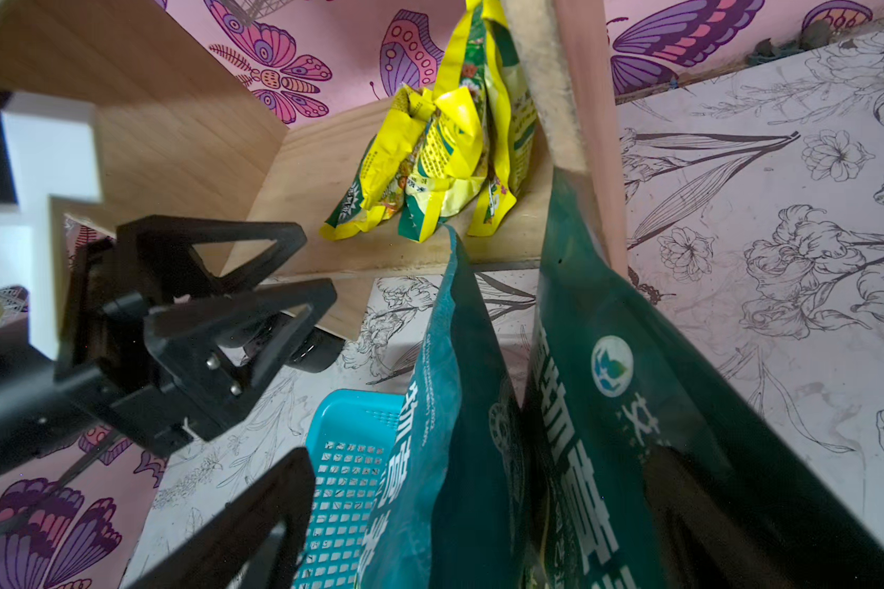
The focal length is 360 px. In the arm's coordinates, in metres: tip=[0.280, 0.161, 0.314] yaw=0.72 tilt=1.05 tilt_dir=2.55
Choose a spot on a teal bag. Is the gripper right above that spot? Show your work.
Teal bag: at (447, 532)
Going straight down, the gripper lands at: (555, 478)
Offset right in the picture ≈ -0.024 m
Offset up in the picture ≈ -0.016 m
Picture right, in the arm's axes = (cos(yaw), sin(yaw)) = (cos(0.72), sin(0.72)) = (0.752, 0.659)
Picture up, in the arm's axes = (-sin(yaw), cos(yaw)) = (-0.659, 0.752)
Move = offset right · picture right + offset up · picture up = -0.024 · (0.752, 0.659) + (-0.016) · (-0.659, 0.752) = (-0.008, -0.028) m
Goal = tip + move = (0.280, 0.161) + (-0.008, -0.028) = (0.272, 0.133) m
Length of the move = √((-0.008)² + (-0.028)²) = 0.029 m
Lined up (within 0.02 m)? 0.029 ≥ 0.02, so no
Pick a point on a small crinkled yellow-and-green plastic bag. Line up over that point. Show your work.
Small crinkled yellow-and-green plastic bag: at (373, 199)
Going straight down, the gripper lands at: (555, 478)
Offset right in the picture ≈ -0.088 m
Offset up in the picture ≈ 0.138 m
Picture right, in the arm's axes = (cos(yaw), sin(yaw)) = (cos(0.72), sin(0.72)) = (0.752, 0.659)
Picture up, in the arm's axes = (-sin(yaw), cos(yaw)) = (-0.659, 0.752)
Move = offset right · picture right + offset up · picture up = -0.088 · (0.752, 0.659) + 0.138 · (-0.659, 0.752) = (-0.157, 0.046) m
Goal = tip + move = (0.280, 0.161) + (-0.157, 0.046) = (0.123, 0.207) m
Length of the move = √((-0.157)² + 0.046²) = 0.164 m
Lined up before the move (within 0.02 m)? 0.164 ≥ 0.02, so no
